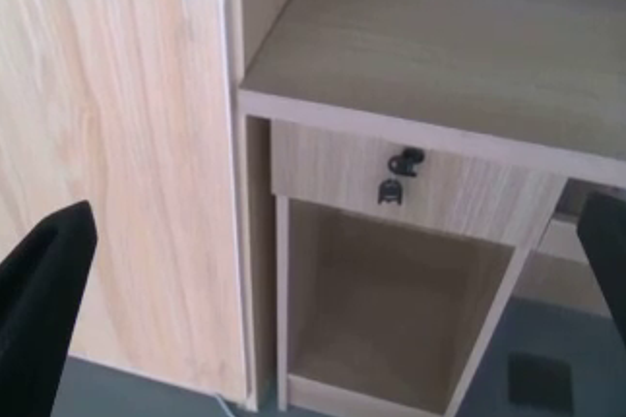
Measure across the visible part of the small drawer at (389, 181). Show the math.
Actual span ≈ 26.2 cm
Edges: (272, 158), (552, 213)
Span in the image = √((552 − 272)² + (213 − 158)²) = 285 px
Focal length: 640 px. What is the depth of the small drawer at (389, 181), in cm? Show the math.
Distance = focal length × actual span / span in the image = 640 × 26.2 / 285 = 58.8 cm
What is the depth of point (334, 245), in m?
1.062
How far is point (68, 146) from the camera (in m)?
0.680
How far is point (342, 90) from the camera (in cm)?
56.2
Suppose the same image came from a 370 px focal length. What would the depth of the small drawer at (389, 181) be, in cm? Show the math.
Distance = focal length × actual span / span in the image = 370 × 26.2 / 285 = 34.0 cm
